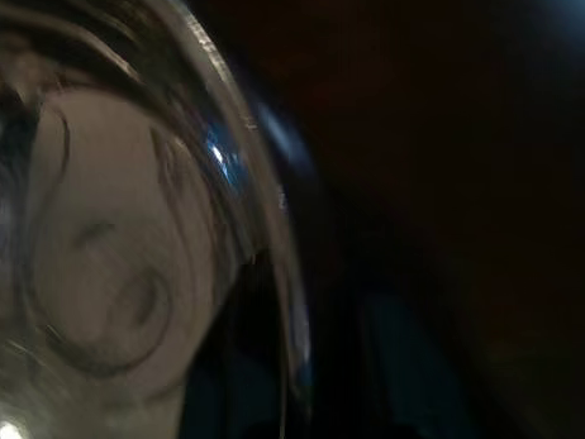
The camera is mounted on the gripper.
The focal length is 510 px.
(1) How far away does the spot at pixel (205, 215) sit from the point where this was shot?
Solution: 119 millimeters
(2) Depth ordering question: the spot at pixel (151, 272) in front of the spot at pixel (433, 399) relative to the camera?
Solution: no
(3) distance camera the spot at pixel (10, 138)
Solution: 144 millimeters
